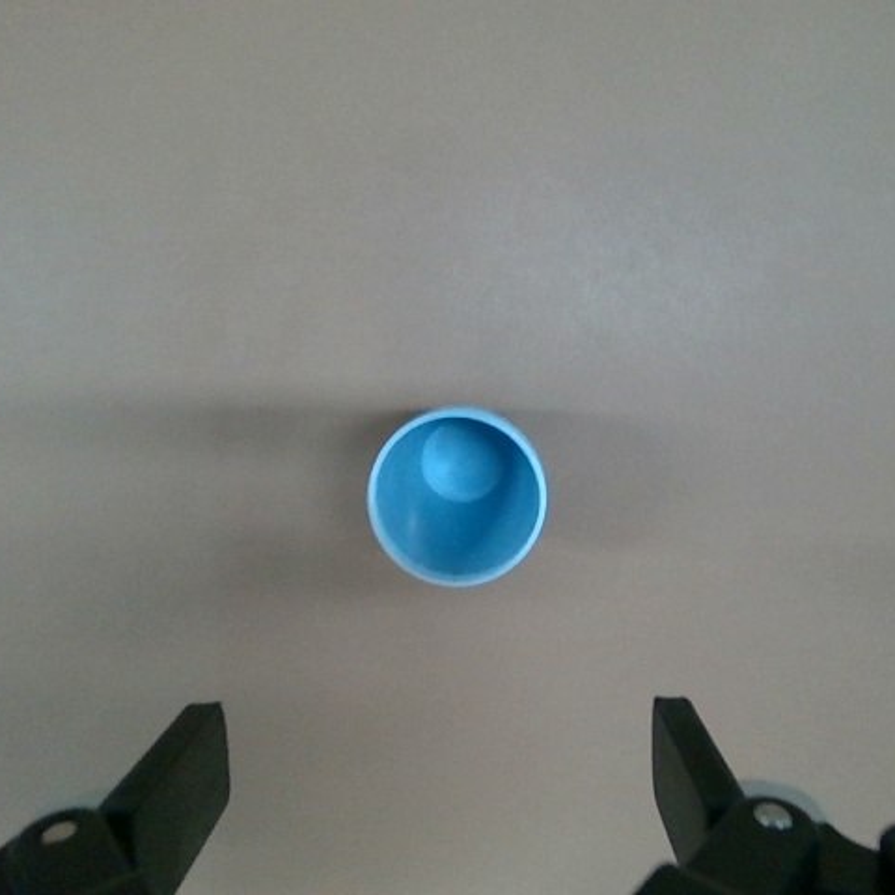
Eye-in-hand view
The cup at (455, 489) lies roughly 25 centimeters from the fingertips.
